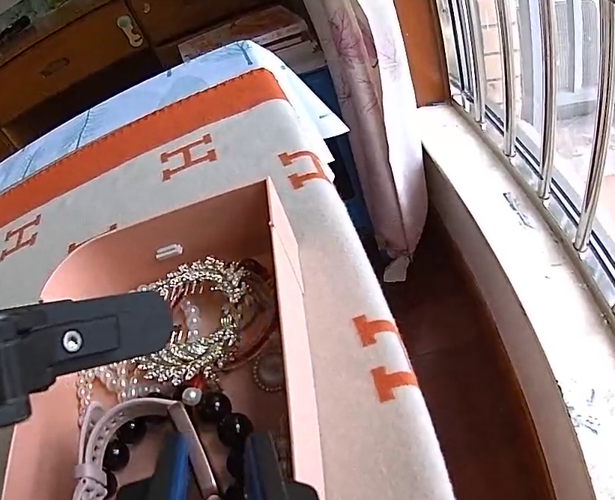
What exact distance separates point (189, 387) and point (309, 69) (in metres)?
0.762

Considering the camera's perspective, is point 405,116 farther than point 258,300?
Yes

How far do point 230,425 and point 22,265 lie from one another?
26.2 cm

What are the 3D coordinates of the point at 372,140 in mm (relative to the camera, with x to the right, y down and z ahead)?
(121, -196, 802)

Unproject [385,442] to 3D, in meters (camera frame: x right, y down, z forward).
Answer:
(0.033, 0.074, 0.169)

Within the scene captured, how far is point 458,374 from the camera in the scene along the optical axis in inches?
32.03

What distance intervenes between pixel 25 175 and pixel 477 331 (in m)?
0.816

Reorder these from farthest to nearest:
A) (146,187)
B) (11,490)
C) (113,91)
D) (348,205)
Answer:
(113,91), (348,205), (146,187), (11,490)

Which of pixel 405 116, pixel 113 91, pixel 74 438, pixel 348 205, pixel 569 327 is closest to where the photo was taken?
pixel 74 438

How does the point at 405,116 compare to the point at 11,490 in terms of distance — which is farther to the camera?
the point at 405,116

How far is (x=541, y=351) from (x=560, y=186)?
287 millimetres

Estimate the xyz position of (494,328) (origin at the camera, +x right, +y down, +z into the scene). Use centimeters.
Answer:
(33.6, 12.5, 76.0)

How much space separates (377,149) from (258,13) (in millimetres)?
411

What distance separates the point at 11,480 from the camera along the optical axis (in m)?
0.143

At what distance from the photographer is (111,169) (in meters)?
0.383

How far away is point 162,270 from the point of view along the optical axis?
0.816 feet

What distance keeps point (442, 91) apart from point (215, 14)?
551 millimetres

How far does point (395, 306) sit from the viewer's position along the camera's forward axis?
0.963m

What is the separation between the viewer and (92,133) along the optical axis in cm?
46.7

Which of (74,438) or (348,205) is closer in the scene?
(74,438)

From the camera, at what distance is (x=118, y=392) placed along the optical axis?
8.01 inches

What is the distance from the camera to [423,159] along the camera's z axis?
2.979ft

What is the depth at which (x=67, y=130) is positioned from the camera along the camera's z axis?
50.6 cm
